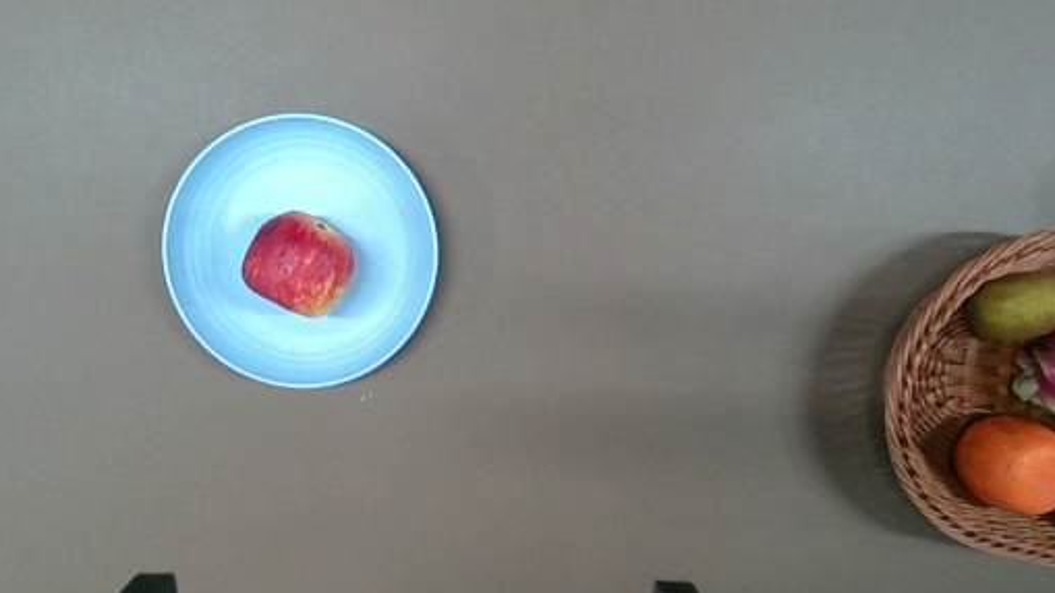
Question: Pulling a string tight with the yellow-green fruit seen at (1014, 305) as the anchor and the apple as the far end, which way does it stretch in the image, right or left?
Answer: Left

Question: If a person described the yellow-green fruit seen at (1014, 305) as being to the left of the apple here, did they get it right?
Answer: No

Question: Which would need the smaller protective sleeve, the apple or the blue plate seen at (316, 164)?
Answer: The apple

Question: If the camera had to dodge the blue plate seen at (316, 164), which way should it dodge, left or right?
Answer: Right

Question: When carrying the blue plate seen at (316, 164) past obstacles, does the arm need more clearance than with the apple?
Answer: Yes

